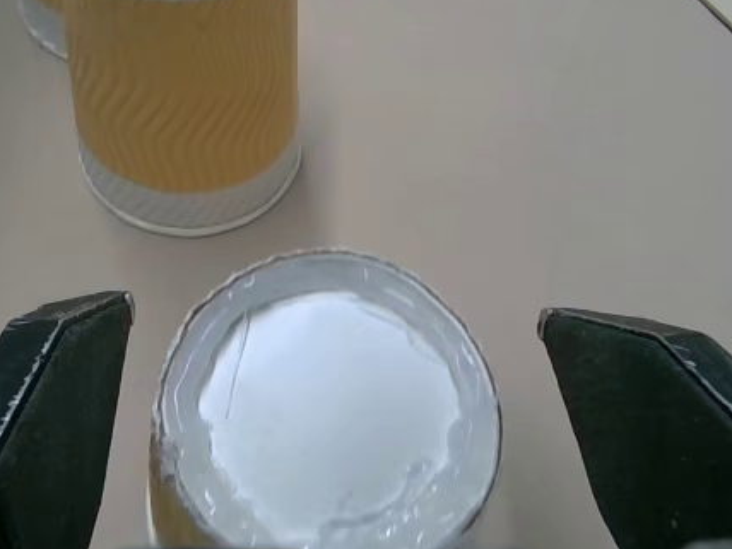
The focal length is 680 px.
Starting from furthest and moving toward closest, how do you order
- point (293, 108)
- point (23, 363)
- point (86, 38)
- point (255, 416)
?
point (293, 108) > point (86, 38) > point (255, 416) > point (23, 363)

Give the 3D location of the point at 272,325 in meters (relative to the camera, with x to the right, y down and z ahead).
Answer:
(-0.015, 0.008, 0.108)

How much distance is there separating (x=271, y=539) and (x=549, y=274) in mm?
138

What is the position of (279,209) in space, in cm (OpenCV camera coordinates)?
(-2.6, -2.0, 20.1)

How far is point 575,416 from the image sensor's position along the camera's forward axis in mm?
101

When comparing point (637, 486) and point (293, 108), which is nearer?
point (637, 486)

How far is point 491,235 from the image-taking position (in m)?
0.211

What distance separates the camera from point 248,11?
15.2 cm

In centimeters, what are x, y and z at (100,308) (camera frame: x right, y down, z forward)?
(-3.6, 0.5, 8.8)

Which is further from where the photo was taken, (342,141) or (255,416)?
(342,141)

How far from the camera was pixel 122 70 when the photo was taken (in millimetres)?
153

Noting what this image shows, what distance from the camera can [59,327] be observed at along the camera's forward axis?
7.2cm

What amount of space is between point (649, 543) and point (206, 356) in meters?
0.065

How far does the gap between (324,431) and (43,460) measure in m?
0.044

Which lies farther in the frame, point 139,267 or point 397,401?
point 139,267

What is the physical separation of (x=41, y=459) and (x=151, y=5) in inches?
4.34

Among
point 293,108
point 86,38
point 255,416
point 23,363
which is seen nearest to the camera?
point 23,363

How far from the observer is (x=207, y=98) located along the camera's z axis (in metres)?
0.160

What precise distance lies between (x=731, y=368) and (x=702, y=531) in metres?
0.017

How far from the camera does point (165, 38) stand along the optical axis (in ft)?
0.482

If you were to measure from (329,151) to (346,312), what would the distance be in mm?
114

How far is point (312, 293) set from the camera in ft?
0.369

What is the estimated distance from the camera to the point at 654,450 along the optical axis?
0.263 ft
